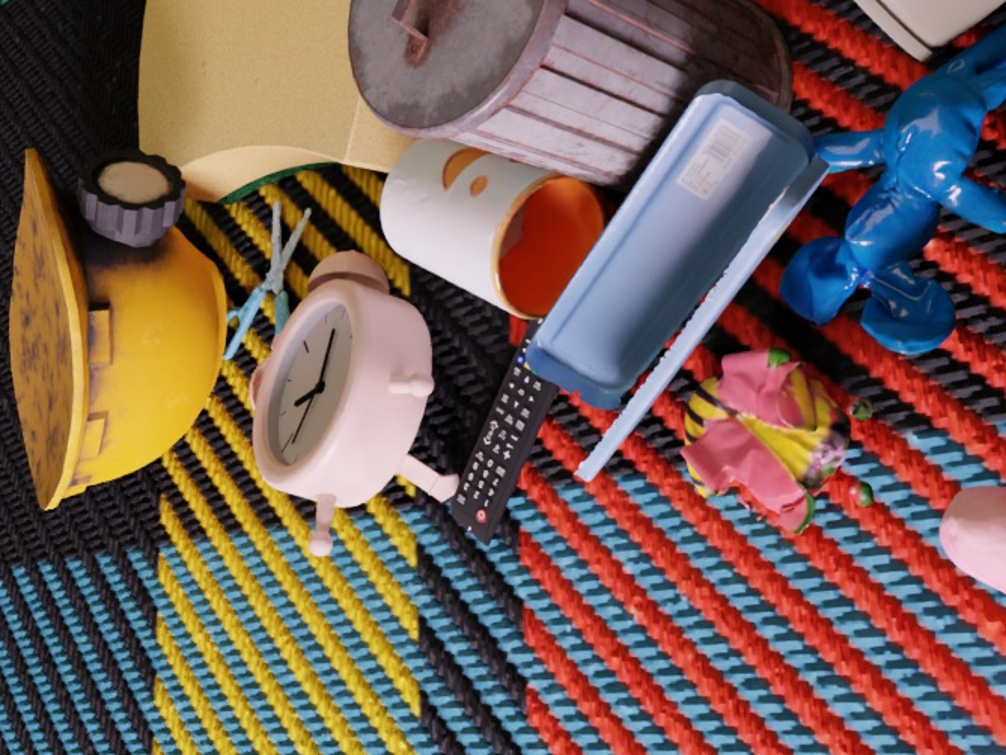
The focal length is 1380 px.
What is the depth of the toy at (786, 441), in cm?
65.4
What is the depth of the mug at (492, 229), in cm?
77.6
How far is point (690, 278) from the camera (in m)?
0.617
